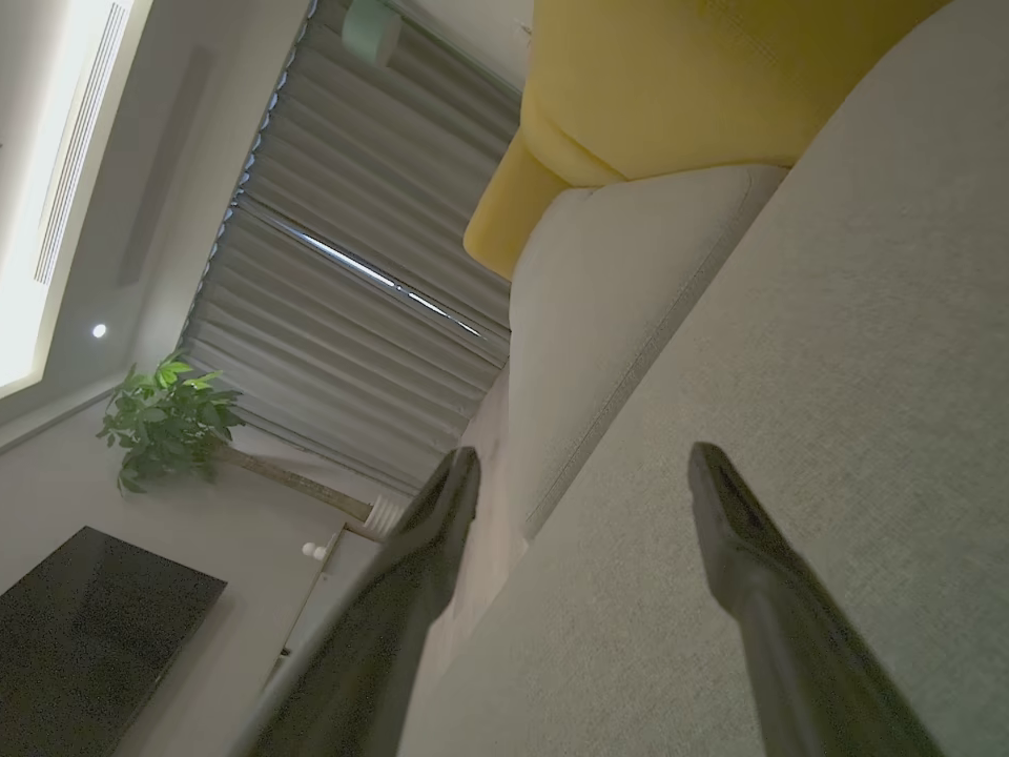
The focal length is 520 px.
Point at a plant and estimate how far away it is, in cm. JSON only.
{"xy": [165, 420], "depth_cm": 288.4}
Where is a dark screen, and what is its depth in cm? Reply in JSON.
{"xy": [62, 640], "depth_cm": 200.1}
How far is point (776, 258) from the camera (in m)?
0.335
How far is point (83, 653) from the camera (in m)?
2.006
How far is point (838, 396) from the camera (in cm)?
22.1
